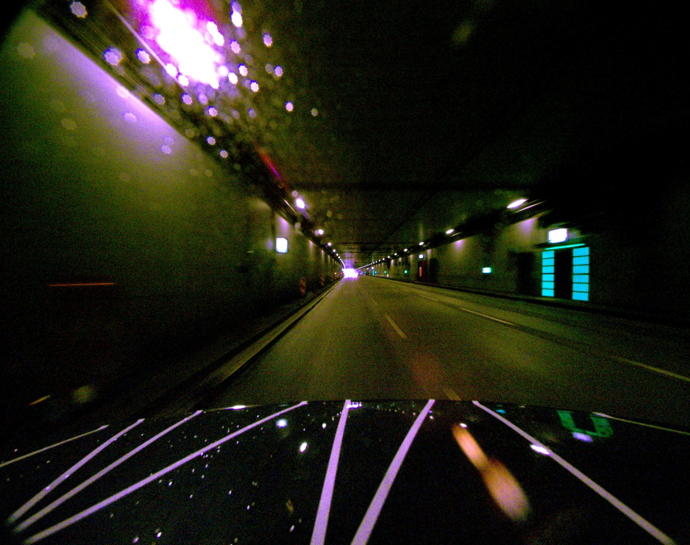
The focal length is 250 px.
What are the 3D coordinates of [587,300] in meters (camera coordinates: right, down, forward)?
(9.46, 1.09, 9.53)

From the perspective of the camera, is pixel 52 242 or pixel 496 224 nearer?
pixel 52 242

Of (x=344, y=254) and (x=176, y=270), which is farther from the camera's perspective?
(x=344, y=254)

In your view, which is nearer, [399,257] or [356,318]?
[356,318]

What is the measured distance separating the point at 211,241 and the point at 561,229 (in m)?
13.2

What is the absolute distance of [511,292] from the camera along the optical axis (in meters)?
13.8

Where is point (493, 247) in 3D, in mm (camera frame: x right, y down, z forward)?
(9638, -1603, 16011)

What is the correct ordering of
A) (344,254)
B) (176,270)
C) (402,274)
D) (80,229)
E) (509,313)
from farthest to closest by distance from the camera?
(344,254) > (402,274) > (509,313) > (176,270) > (80,229)

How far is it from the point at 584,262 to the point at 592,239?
904mm

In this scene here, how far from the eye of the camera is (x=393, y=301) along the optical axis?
13.6 metres

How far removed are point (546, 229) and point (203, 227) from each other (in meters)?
14.0

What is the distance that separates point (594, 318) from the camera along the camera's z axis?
741 centimetres

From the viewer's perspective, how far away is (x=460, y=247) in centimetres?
2085

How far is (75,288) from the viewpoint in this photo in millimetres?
3006

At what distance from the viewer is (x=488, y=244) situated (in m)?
16.5

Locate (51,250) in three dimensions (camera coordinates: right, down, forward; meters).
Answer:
(-3.23, -0.24, 2.78)

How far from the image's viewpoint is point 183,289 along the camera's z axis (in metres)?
4.90

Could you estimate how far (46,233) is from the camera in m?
2.74

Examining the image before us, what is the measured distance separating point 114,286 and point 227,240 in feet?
11.0

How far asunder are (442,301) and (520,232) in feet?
19.3

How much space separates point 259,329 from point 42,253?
4.88 metres

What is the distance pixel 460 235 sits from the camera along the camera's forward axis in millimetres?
20545

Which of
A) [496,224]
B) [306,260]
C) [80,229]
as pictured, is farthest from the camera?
[306,260]
